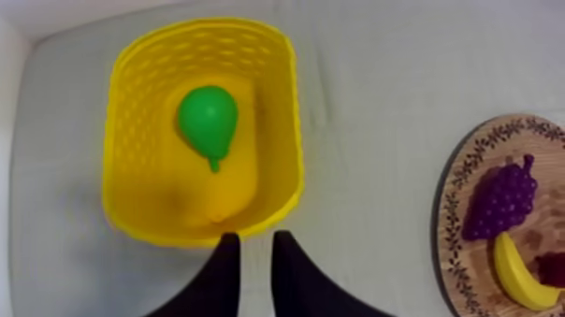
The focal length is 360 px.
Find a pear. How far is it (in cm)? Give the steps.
Location: (207, 117)
Edges: (188, 94), (230, 143)
Apparent span = sqrt((230 - 188)**2 + (143 - 94)**2) = 65 px
Physical span ~ 7.4 cm
Distance = focal length * physical span / apparent span = 360 * 7.4 / 65 = 41.0 cm
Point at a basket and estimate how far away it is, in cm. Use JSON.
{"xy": [128, 122], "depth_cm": 37.8}
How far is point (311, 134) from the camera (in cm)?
43.5
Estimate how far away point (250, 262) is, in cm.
41.5
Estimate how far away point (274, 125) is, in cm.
39.6
